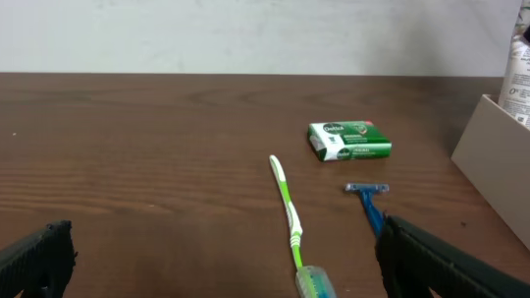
claw tip to the green-and-white Dettol soap packet distance (mm): 331
finger alignment to the green toothbrush (mm): 73 right and 147 down
gripper tip distance to the blue razor (mm): 292
gripper advance to level with the green toothbrush (mm): 99
